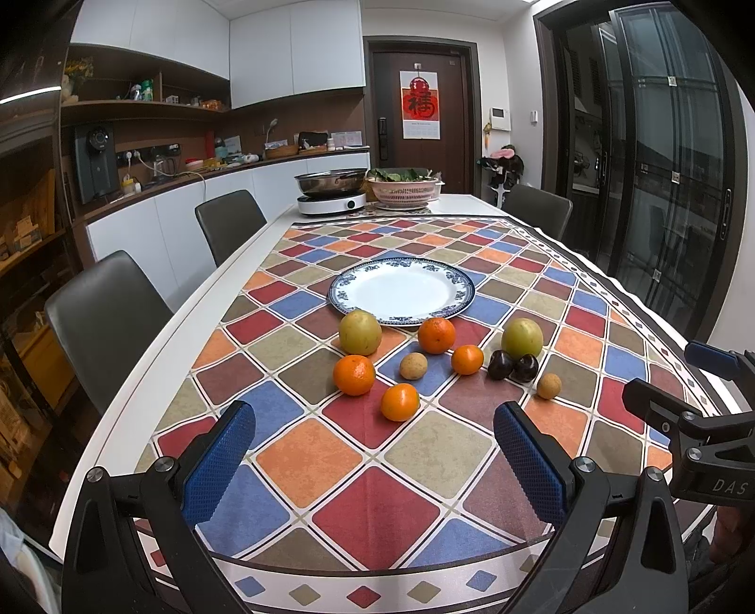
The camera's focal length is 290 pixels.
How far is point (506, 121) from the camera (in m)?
1.872
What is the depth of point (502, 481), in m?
0.183
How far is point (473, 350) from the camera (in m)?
0.278
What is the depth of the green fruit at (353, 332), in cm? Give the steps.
Physical size ~ 4.5 cm
Edge pixels: (339, 332), (381, 332)
Size in the image = 381 - 339 = 42 px
Distance from the camera = focal length * physical size / size in the image = 290 * 4.5 / 42 = 31.1 cm
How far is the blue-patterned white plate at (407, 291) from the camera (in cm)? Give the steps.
Physical size ~ 21.8 cm
Edge pixels: (328, 295), (474, 288)
Size in the image = sqrt((474 - 328)**2 + (295 - 288)**2) = 146 px
Distance from the camera = focal length * physical size / size in the image = 290 * 21.8 / 146 = 43.3 cm
